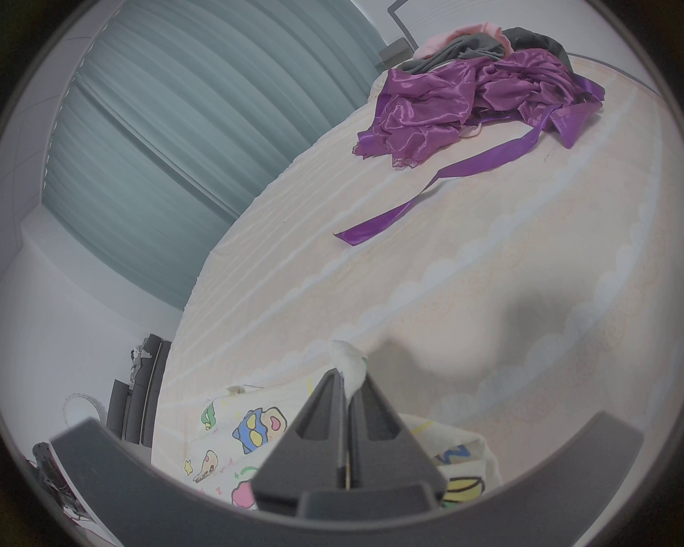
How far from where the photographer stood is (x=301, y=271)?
0.226 meters

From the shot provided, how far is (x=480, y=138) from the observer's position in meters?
0.154

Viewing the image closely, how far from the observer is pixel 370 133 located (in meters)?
0.252

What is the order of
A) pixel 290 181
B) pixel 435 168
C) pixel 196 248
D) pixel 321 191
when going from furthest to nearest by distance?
pixel 196 248 > pixel 290 181 > pixel 321 191 > pixel 435 168

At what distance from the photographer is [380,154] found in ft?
0.894

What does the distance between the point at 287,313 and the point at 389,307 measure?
0.121m

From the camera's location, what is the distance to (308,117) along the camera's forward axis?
3.357 feet

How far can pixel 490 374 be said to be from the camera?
0.231ft

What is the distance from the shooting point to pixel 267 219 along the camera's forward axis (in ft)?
1.635

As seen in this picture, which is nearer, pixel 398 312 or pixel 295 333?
pixel 398 312

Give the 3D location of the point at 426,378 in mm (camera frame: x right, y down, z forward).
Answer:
(48, 58, 90)

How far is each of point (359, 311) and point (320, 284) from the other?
63 mm

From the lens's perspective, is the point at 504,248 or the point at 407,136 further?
the point at 407,136

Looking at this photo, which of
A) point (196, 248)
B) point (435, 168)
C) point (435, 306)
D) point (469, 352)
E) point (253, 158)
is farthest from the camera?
point (196, 248)

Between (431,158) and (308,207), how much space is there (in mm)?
228

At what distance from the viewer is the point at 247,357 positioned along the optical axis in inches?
8.15

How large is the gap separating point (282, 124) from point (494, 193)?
1.424 metres

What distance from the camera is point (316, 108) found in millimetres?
992

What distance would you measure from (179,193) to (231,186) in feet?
1.510

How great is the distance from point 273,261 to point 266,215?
0.325 metres

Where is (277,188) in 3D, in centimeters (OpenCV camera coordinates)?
(-27.5, -37.0, 72.6)

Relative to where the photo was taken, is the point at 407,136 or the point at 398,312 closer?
the point at 398,312

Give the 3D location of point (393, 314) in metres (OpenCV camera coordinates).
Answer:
(0.036, 0.028, 0.124)
